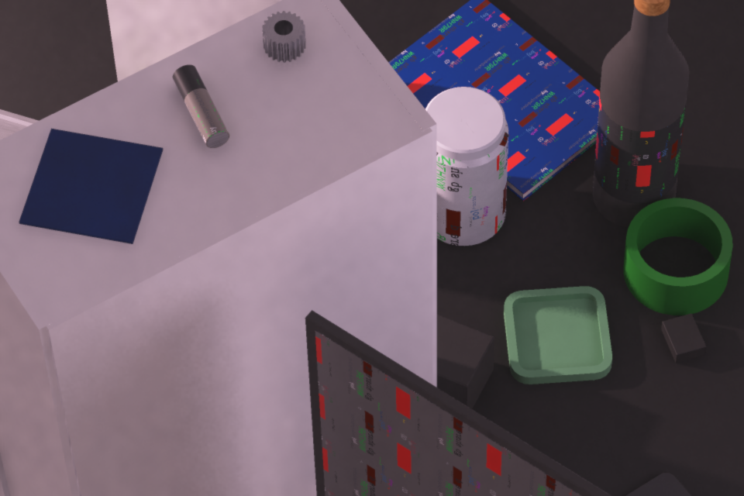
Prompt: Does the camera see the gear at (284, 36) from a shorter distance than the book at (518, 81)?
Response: yes

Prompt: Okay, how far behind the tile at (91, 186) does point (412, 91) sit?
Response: 0.72 m more distance.

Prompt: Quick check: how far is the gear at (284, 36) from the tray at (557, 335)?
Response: roughly 0.62 m

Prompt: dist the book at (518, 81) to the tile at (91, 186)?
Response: Somewhere around 0.80 m.

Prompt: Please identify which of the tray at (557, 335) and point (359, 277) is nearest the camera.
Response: It looks like point (359, 277) is nearer.

